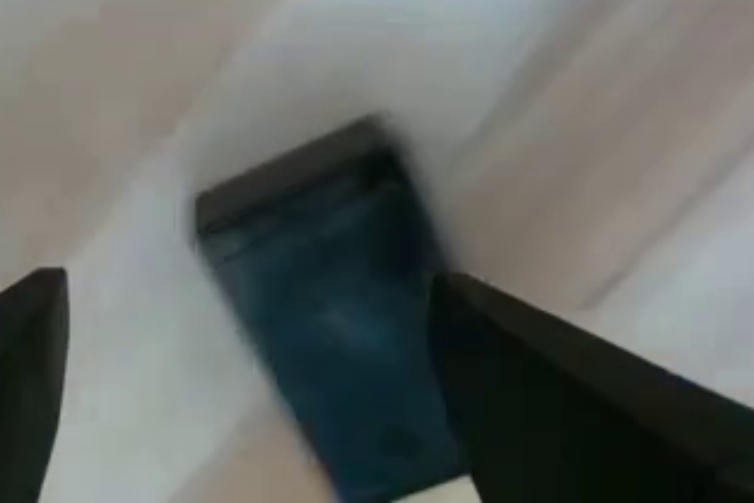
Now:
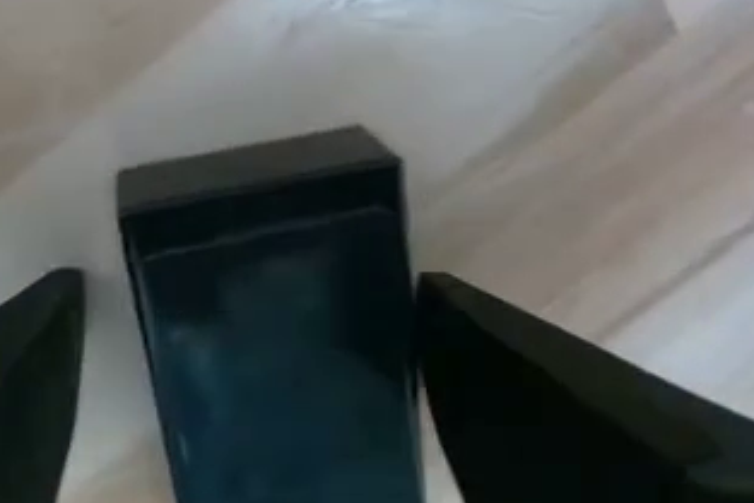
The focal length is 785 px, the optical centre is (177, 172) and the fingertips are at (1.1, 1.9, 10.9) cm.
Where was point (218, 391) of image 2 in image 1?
[307, 352]
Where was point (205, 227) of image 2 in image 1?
[264, 227]
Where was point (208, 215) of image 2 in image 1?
[263, 217]
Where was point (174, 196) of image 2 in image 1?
[239, 209]
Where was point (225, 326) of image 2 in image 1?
[302, 300]
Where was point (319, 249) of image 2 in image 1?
[355, 225]
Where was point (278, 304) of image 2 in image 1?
[336, 276]
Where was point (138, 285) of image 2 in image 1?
[227, 285]
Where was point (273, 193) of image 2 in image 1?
[310, 189]
